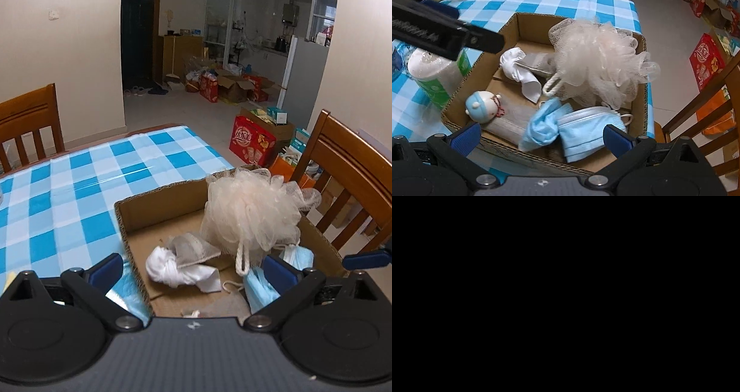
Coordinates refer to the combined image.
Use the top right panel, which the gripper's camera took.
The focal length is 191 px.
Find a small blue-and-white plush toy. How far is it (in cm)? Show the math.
Pixel: (481, 107)
Opposite edges: (465, 100), (498, 112)
Size in the image = √((498 - 465)² + (112 - 100)²) = 35 px
Actual size ≈ 5.0 cm
Depth = focal length × actual size / size in the image = 191 × 5.0 / 35 = 27.3 cm
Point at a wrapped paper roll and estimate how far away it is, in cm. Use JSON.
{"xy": [434, 71], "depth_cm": 24.0}
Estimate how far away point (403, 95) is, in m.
0.334
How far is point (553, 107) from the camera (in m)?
0.250
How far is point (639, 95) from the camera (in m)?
0.251
